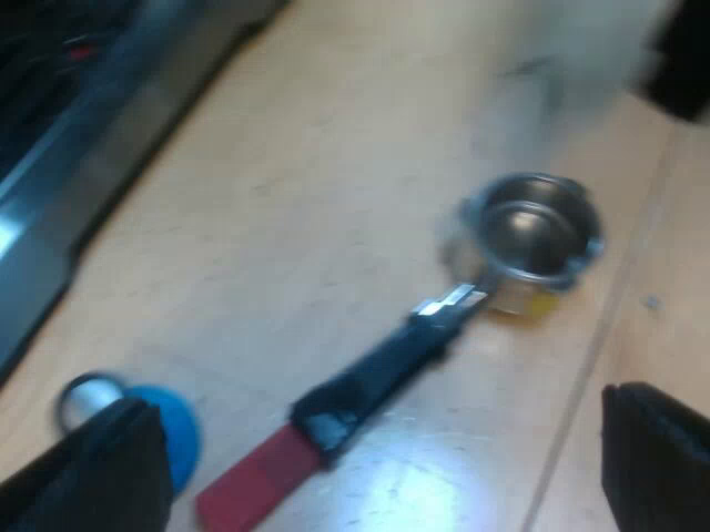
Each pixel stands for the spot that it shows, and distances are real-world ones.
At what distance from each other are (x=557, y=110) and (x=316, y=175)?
0.139 metres

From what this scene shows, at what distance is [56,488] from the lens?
0.086 meters

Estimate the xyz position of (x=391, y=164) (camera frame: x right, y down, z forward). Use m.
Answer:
(0.014, -0.062, 0.352)

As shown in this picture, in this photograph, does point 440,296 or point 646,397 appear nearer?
point 646,397

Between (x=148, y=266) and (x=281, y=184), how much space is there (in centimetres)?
7.7

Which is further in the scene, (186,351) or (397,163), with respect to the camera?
(397,163)

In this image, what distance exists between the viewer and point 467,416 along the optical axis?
0.297m

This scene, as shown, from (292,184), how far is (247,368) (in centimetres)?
10.0

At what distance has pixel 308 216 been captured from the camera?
13.23 inches

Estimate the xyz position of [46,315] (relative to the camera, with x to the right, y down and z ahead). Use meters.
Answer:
(-0.144, 0.015, 0.307)

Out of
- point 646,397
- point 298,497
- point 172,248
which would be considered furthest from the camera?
point 172,248

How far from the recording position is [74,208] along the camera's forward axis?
0.296m

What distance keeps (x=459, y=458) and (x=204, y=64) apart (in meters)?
0.230

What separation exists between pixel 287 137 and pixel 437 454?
18.0 cm

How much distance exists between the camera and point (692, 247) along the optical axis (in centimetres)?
34.0

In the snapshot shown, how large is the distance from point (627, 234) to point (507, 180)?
0.077 m

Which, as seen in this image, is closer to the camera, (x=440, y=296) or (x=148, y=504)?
(x=148, y=504)

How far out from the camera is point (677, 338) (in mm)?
318

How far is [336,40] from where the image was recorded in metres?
0.387

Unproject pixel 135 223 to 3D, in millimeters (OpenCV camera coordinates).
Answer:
(-111, -29, 330)

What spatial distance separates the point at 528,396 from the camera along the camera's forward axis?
30.2cm

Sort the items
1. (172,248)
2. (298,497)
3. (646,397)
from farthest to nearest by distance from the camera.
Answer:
(172,248), (298,497), (646,397)

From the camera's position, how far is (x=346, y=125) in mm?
361
